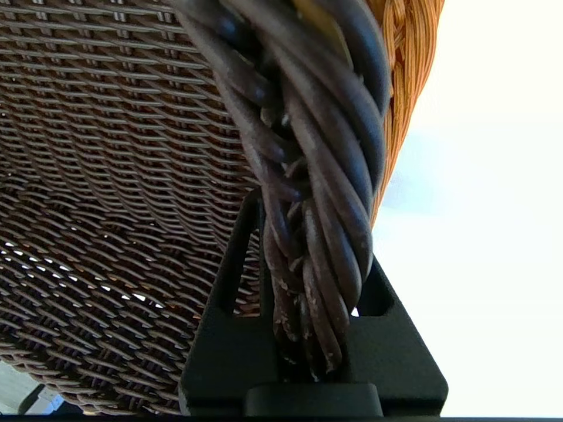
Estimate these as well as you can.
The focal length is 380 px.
quick q: the spot at (x=478, y=217) under 0.15m from the cam?
No.
quick q: the spot at (x=412, y=296) under 0.56m from the cam?
Yes.
quick q: the spot at (x=547, y=44) under 0.1m from the cam?
No.
quick q: the spot at (x=426, y=258) under 0.52m from the cam?
Yes.
quick q: the spot at (x=543, y=164) under 0.7m from the cam?
Yes.
quick q: the spot at (x=548, y=205) under 0.7m from the cam?
Yes.
Taking depth into account, what's the distance between the spot at (x=547, y=44) and the spot at (x=426, y=258) (meters)?
0.171m.
